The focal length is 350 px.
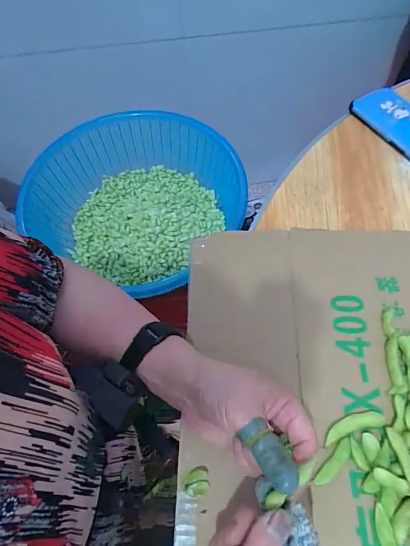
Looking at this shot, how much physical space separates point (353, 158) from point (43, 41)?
631 millimetres

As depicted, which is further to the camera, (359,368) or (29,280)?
(359,368)

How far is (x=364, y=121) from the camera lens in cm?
49.7

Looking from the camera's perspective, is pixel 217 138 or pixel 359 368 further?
pixel 217 138

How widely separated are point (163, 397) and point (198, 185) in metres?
0.540

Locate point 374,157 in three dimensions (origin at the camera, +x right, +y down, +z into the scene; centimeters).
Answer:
(23.1, -15.7, 48.0)

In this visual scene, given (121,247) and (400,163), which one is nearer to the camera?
(400,163)

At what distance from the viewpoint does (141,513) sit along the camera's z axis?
47.3 cm

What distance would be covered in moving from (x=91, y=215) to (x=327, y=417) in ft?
1.983

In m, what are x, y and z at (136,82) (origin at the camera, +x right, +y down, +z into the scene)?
(-0.171, -0.476, 0.880)

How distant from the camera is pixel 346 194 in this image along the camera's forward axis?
45.2cm

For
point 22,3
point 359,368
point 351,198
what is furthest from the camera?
point 22,3

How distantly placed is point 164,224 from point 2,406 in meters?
0.448

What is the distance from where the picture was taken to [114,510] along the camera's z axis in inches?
15.04

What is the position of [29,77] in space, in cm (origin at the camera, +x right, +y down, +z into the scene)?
(-39.6, -44.4, 79.7)

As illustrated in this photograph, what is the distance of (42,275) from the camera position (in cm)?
33.1

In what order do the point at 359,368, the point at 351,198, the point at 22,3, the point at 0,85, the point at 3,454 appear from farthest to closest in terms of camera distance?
the point at 0,85 > the point at 22,3 > the point at 351,198 > the point at 359,368 > the point at 3,454

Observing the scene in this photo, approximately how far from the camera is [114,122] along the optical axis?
2.322ft

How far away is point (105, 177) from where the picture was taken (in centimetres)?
77.2

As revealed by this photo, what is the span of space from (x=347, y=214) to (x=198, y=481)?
341 millimetres

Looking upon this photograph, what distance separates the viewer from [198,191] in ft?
2.485

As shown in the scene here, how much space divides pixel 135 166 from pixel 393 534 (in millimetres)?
731

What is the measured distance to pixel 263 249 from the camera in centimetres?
42.3
